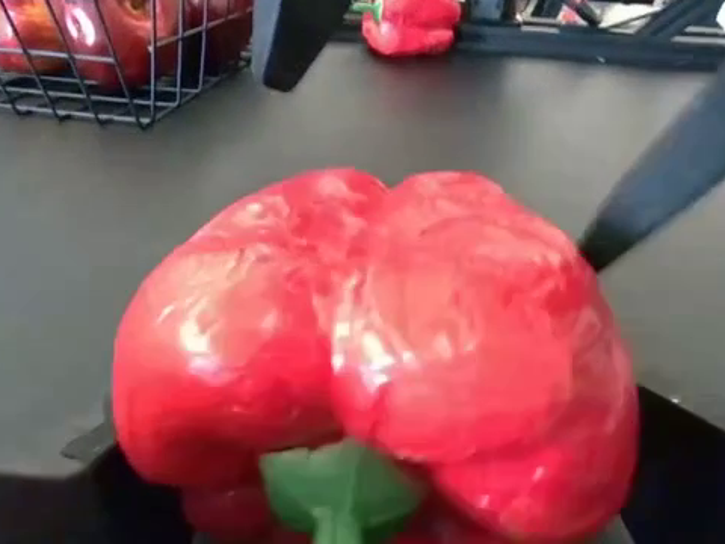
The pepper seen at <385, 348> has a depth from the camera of 60 mm.
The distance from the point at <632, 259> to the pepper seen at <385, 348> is 151 mm.
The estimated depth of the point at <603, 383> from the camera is 63 mm.
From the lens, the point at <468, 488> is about 64 mm away.
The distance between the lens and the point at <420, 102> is 322 mm.
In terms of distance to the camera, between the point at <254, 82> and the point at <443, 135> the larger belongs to the point at <254, 82>.
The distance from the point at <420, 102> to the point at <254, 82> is 120 mm.
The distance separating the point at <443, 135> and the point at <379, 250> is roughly 219 mm.
